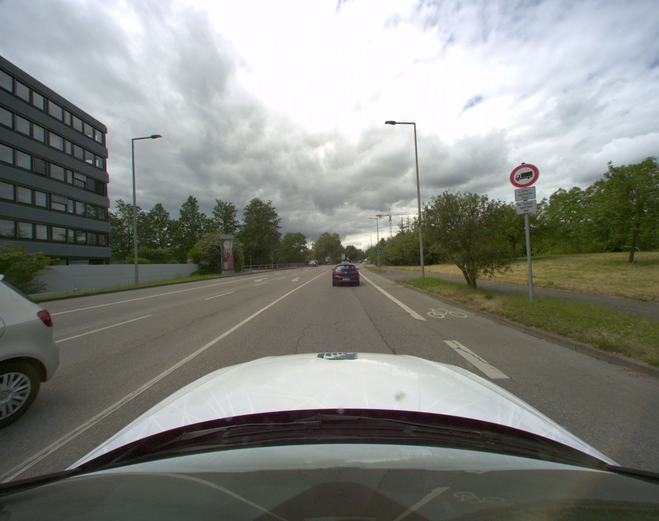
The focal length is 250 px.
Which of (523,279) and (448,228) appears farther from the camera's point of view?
(523,279)

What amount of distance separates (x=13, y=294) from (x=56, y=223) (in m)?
35.7

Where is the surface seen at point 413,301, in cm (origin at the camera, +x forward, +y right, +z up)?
(919, 296, -156)

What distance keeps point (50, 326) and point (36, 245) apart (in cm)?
3395

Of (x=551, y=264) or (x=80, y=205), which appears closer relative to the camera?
(x=551, y=264)

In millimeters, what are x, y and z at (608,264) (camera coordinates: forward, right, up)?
(13390, 14895, -292)

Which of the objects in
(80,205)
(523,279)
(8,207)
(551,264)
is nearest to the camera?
(523,279)

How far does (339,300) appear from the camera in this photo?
9.87 metres

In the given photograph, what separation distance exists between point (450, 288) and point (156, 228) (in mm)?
62718

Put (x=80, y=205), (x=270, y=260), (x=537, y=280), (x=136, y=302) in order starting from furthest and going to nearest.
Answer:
(x=270, y=260) → (x=80, y=205) → (x=537, y=280) → (x=136, y=302)

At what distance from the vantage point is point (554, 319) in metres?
5.09

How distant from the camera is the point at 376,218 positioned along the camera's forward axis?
51464 millimetres

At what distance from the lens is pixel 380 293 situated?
1165 cm

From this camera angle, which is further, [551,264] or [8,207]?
[8,207]

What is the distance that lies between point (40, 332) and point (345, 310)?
6.18 metres

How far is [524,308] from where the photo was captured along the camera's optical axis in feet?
19.8

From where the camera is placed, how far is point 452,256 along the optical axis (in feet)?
33.4

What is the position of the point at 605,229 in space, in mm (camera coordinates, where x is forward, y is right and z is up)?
(12957, 14241, 1551)

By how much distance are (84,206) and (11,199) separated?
5895mm

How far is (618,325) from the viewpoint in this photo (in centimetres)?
432

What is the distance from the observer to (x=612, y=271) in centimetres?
1171

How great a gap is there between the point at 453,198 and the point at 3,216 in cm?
3596

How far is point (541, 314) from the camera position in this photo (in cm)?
555
